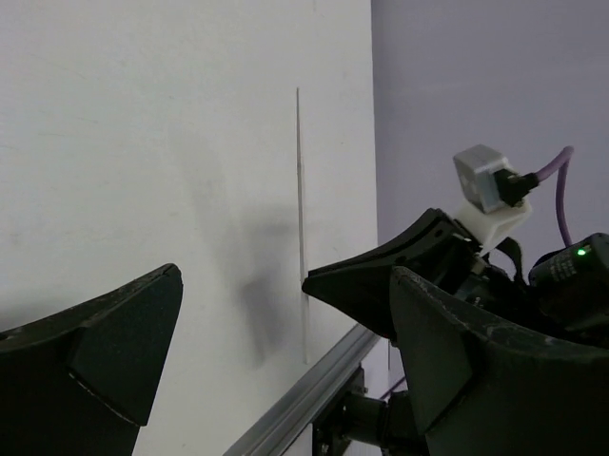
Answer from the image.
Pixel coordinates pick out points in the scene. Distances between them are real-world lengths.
pixel (473, 406) distance from pixel (550, 100): 74.9 centimetres
pixel (165, 332) depth from viewpoint: 13.1 centimetres
pixel (296, 295) camera range: 43.8 centimetres
estimated depth of pixel (123, 129): 22.6 centimetres
closer to camera (pixel (550, 100) vs pixel (563, 356)): pixel (563, 356)
pixel (274, 100) distance to camera: 38.8 centimetres
